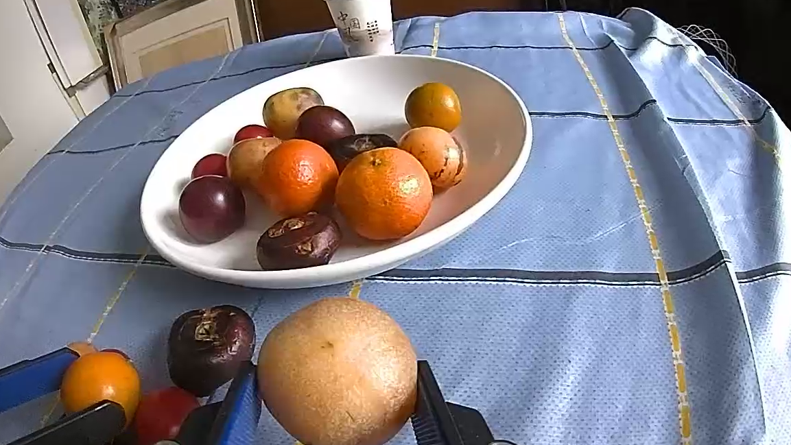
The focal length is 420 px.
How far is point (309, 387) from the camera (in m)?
0.10
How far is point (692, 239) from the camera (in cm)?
16.6
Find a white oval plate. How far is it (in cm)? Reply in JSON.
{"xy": [369, 90], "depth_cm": 33.9}
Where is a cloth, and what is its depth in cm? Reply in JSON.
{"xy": [667, 304], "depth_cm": 15.5}
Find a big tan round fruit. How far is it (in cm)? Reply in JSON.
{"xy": [335, 365], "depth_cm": 10.5}
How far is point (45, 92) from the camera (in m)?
1.16
